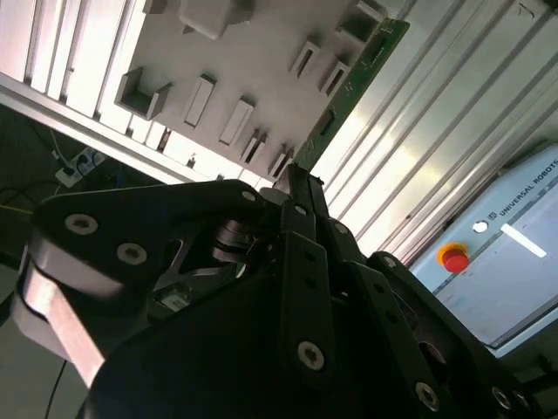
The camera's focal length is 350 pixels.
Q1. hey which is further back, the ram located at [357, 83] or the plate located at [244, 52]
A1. the plate

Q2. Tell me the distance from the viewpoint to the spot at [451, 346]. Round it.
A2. approximately 10 centimetres

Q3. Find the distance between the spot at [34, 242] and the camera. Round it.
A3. approximately 7 centimetres

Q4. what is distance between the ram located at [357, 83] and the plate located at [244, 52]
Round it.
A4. approximately 21 centimetres

